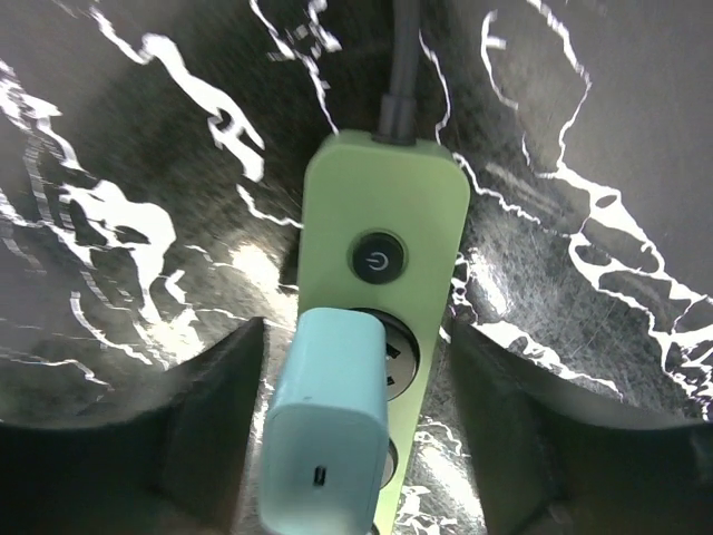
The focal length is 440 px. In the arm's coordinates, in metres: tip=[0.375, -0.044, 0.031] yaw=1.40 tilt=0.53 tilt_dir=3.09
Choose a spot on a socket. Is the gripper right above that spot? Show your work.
Socket: at (384, 206)
Going straight down, the gripper lands at: (355, 329)
Error right in the picture ≈ 0.010 m
Error up in the picture ≈ 0.044 m
Picture right, in the arm's axes = (cos(yaw), sin(yaw)) = (cos(1.40), sin(1.40)) = (0.170, 0.985)
Picture up, in the arm's axes = (-sin(yaw), cos(yaw)) = (-0.985, 0.170)
Move = error right · picture right + error up · picture up = 0.010 · (0.170, 0.985) + 0.044 · (-0.985, 0.170) = (-0.042, 0.017) m
New position = tip + move = (0.375, -0.044) + (-0.042, 0.017) = (0.333, -0.027) m
Length of the move = √((-0.042)² + 0.017²) = 0.045 m
Lined up (within 0.02 m)? 0.045 ≥ 0.02, so no
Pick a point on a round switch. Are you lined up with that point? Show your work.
Round switch: at (377, 255)
Going straight down, the gripper lands at: (355, 329)
Error right in the picture ≈ 0.007 m
Error up in the picture ≈ 0.031 m
Picture right, in the arm's axes = (cos(yaw), sin(yaw)) = (cos(1.40), sin(1.40)) = (0.170, 0.985)
Picture up, in the arm's axes = (-sin(yaw), cos(yaw)) = (-0.985, 0.170)
Move = error right · picture right + error up · picture up = 0.007 · (0.170, 0.985) + 0.031 · (-0.985, 0.170) = (-0.029, 0.012) m
New position = tip + move = (0.375, -0.044) + (-0.029, 0.012) = (0.346, -0.032) m
Length of the move = √((-0.029)² + 0.012²) = 0.031 m
Lined up (within 0.02 m)? 0.031 ≥ 0.02, so no
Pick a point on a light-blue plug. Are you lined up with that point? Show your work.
Light-blue plug: at (325, 431)
Going straight down, the gripper lands at: (355, 329)
Error right in the picture ≈ -0.002 m
Error up in the picture ≈ 0.007 m, after correcting for the viewing angle (in raw pixels, the point is below the landing spot)
Picture right, in the arm's axes = (cos(yaw), sin(yaw)) = (cos(1.40), sin(1.40)) = (0.170, 0.985)
Picture up, in the arm's axes = (-sin(yaw), cos(yaw)) = (-0.985, 0.170)
Move = error right · picture right + error up · picture up = -0.002 · (0.170, 0.985) + 0.007 · (-0.985, 0.170) = (-0.007, -0.001) m
New position = tip + move = (0.375, -0.044) + (-0.007, -0.001) = (0.368, -0.045) m
Length of the move = √((-0.007)² + (-0.001)²) = 0.007 m
Lined up (within 0.02 m)? 0.007 < 0.02, so yes
